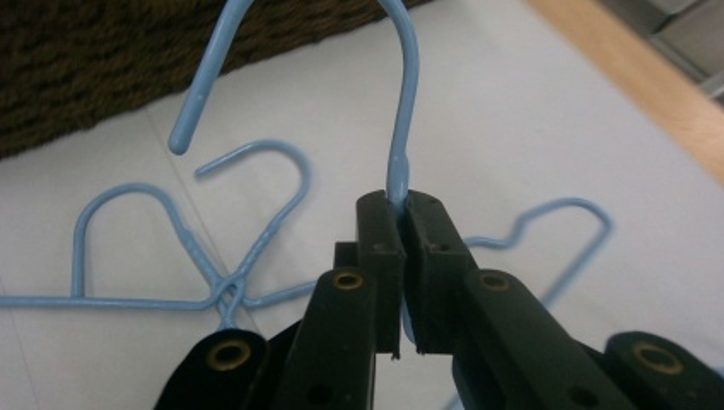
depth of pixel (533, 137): 247 mm
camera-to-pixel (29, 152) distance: 202 mm
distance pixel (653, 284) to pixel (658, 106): 170 mm
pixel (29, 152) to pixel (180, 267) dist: 109 mm
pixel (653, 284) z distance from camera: 214 mm
